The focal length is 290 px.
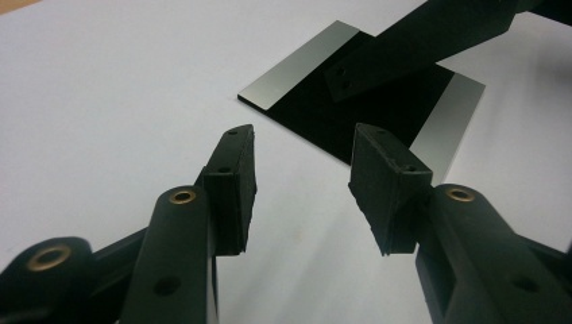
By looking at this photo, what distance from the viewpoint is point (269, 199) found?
179mm

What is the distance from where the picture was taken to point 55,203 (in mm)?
165

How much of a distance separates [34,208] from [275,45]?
0.734 ft

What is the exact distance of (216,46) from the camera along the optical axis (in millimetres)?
270

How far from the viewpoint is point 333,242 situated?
167 mm

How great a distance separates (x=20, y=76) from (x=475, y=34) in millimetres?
325

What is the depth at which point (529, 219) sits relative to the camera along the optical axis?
0.618 ft

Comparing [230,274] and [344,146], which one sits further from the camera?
[344,146]

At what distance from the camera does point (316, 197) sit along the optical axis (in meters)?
0.18

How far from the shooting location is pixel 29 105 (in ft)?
0.68

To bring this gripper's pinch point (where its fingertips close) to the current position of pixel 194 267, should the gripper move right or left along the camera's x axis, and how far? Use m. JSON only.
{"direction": "left", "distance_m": 0.022}

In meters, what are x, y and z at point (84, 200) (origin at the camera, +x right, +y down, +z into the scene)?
(-0.116, 0.022, 0.167)

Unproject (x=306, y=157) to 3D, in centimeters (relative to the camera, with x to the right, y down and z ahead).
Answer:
(1.4, -0.3, 20.2)

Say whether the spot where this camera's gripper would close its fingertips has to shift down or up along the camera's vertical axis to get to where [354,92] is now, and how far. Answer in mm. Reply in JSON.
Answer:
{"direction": "up", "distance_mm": 50}

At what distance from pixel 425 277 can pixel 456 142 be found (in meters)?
0.18

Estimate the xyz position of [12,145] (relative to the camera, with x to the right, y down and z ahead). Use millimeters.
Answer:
(-174, -11, 185)

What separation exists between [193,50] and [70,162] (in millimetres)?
140

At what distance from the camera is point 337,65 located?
0.24 meters

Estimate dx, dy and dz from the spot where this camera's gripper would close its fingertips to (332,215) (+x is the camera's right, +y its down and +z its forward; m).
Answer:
(0.023, 0.037, 0.069)

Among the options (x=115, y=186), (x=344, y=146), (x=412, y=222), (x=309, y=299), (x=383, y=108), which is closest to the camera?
(x=412, y=222)

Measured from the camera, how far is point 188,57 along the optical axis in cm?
25.7

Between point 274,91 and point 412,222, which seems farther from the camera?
point 274,91

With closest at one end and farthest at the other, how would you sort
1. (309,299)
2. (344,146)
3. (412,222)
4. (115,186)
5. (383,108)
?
1. (412,222)
2. (309,299)
3. (115,186)
4. (344,146)
5. (383,108)

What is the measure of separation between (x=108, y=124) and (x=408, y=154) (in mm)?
198

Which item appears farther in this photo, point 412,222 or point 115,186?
point 115,186

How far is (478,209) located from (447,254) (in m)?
0.01

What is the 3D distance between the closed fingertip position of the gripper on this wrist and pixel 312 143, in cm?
10.3
